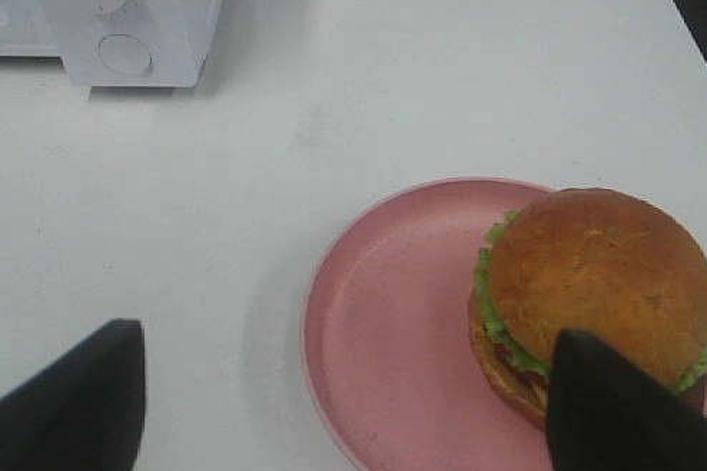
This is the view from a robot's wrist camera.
- Advance the TCP 0.13 metres along its approach direction: would it remain short of the burger at 596,298?
- yes
- What side-to-side motion aligns the claw with the burger at 596,298?
- right by 0.11 metres
